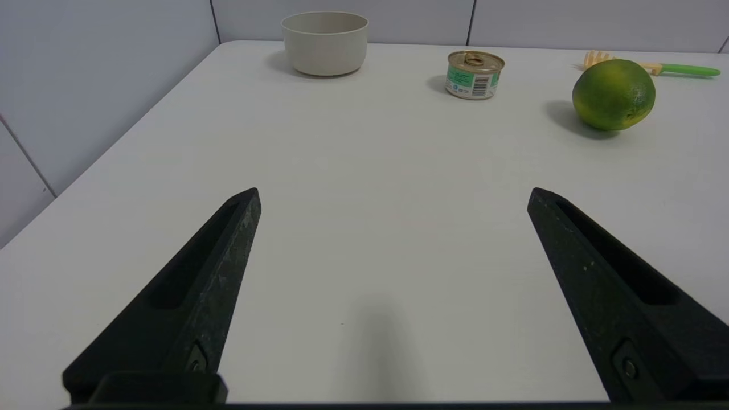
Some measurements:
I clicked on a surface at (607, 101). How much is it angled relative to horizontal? 80°
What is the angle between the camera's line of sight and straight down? 50°
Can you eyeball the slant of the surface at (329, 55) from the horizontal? 80°
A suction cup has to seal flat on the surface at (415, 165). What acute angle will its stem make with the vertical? 0°
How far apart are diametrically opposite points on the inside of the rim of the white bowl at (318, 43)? 4.1 in
